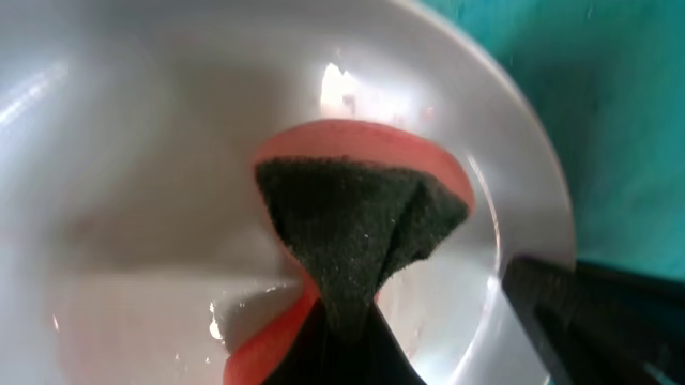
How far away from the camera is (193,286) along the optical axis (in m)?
0.102

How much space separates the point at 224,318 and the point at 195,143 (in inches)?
2.11

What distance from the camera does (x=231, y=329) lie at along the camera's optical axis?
0.108m

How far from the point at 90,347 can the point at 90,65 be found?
0.079 m

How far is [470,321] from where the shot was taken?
124mm

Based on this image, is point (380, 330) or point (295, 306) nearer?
point (380, 330)

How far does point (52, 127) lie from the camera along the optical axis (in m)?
0.082

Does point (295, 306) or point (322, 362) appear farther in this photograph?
point (295, 306)

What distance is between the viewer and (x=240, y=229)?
0.100 metres

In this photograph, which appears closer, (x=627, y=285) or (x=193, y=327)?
(x=627, y=285)

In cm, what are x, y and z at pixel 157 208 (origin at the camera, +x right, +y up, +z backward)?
(-5.0, -0.4, -9.4)

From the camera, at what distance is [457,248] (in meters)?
0.114

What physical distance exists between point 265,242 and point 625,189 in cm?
12.5

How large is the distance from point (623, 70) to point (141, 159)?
0.143 m

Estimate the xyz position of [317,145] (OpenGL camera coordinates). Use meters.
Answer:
(-0.007, 0.013, -0.093)

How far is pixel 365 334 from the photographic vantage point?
0.072 meters

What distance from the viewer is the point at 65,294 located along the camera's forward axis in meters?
0.096
